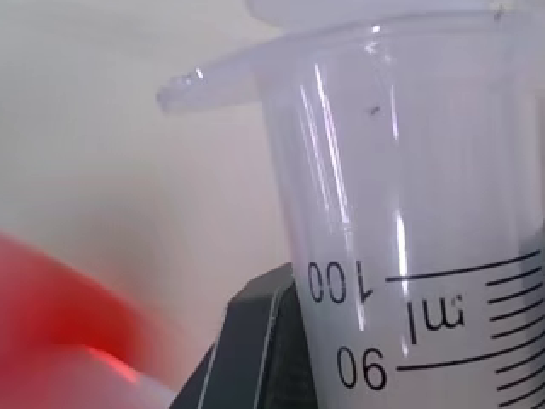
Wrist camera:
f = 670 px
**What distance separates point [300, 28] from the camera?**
7.6cm

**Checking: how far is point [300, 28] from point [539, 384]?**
5.0cm

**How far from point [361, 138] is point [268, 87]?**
1.3cm

